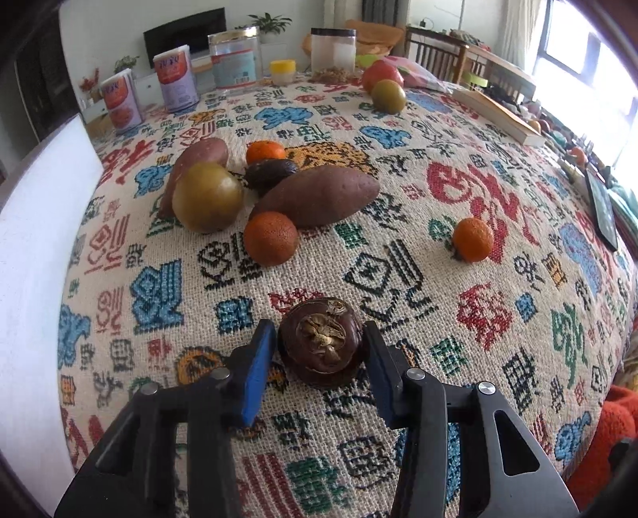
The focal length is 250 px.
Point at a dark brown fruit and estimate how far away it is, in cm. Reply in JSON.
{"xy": [322, 348], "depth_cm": 10.0}
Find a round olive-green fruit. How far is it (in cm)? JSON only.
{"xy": [207, 197], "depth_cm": 13.4}
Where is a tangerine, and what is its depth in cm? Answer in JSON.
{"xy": [473, 238], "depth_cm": 13.9}
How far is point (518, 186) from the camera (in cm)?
21.1
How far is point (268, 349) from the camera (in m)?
0.104
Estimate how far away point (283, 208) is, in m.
0.147
